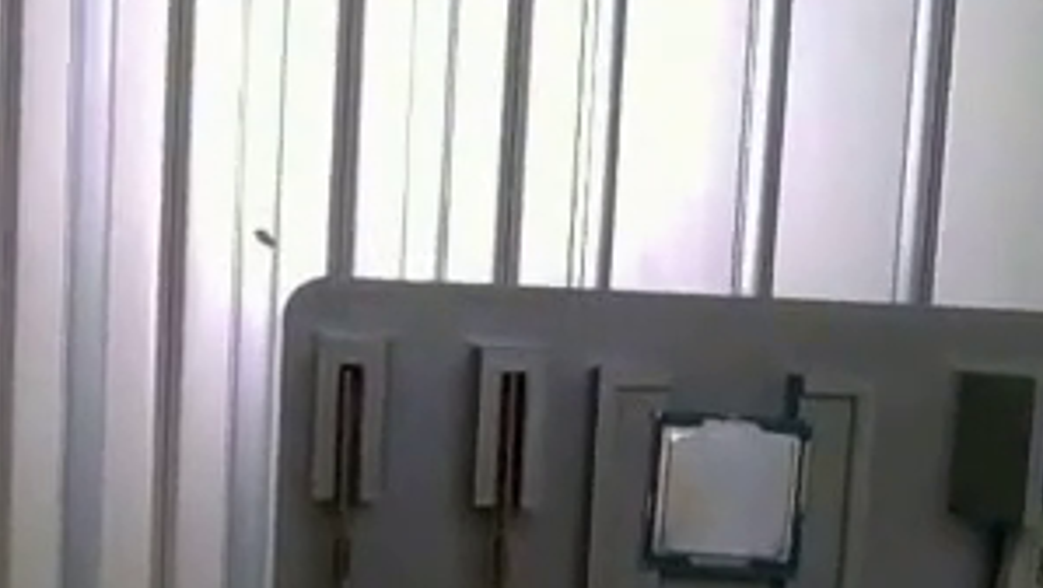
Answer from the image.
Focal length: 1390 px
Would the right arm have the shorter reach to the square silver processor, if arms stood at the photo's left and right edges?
yes

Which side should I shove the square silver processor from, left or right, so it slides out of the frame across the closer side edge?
left

